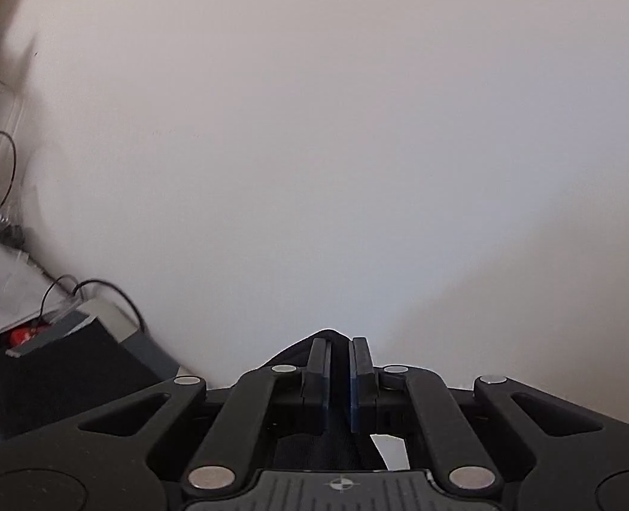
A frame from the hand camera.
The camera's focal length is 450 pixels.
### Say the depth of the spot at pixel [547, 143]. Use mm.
452 mm

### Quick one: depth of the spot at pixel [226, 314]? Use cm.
60.1 cm

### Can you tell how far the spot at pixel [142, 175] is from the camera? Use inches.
23.5 in

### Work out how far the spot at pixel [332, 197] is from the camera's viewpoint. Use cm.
54.2 cm

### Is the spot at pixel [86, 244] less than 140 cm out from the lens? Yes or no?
yes

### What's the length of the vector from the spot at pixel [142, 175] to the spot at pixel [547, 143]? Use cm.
53.2 cm

